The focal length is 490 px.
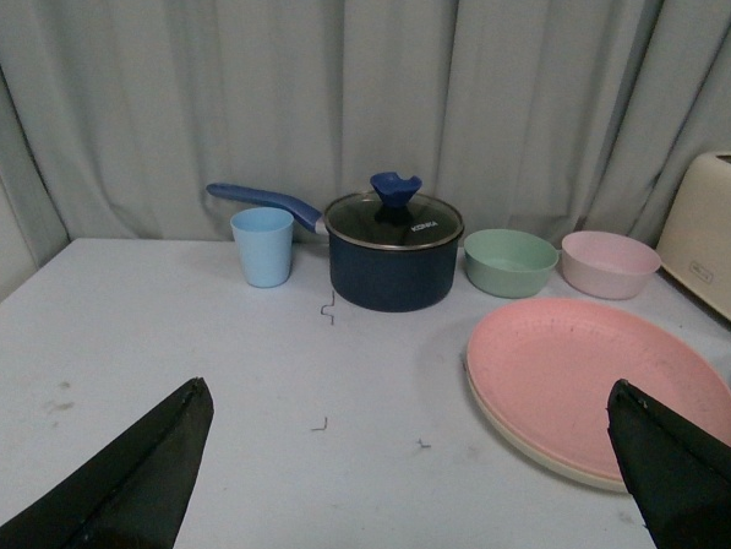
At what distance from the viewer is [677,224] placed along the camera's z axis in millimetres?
650

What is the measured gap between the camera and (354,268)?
56.3cm

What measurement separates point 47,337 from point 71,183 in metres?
0.238

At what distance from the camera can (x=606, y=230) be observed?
709mm

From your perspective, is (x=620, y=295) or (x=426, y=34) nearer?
(x=426, y=34)

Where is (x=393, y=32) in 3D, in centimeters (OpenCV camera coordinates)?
(3.1, -26.9, 54.6)

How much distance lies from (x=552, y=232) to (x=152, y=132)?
0.562 metres

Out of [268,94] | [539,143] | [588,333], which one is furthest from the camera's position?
[539,143]

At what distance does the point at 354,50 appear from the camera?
0.555m

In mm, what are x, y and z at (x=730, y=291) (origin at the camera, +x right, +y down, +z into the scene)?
(420, 19, 566)

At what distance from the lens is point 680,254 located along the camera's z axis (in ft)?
2.113

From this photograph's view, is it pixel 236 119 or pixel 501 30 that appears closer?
pixel 501 30

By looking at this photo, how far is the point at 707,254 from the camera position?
601 mm

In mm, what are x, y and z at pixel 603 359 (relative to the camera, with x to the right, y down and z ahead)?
(244, 88, 505)

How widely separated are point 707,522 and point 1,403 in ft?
1.750

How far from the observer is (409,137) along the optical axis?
2.035 ft

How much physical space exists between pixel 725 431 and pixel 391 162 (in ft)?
1.467

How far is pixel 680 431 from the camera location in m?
0.083

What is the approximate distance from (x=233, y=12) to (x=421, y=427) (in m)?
0.476

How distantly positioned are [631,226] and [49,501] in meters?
0.779

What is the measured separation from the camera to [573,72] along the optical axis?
0.596m

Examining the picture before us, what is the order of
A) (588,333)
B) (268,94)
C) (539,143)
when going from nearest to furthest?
1. (588,333)
2. (268,94)
3. (539,143)

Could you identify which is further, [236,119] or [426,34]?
[236,119]
